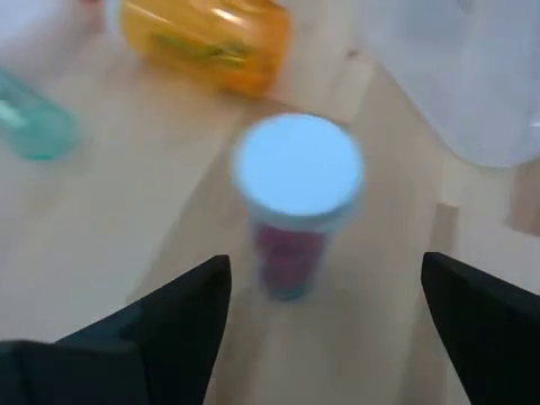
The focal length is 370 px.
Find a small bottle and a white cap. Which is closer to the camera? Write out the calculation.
Small bottle: pixel (218, 38), depth ~ 14.3 cm
White cap: pixel (296, 158), depth ~ 7.4 cm
Depths: 7.4 < 14.3
Answer: white cap
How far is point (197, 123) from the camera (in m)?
0.161
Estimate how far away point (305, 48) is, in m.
0.193
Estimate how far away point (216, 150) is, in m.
0.154
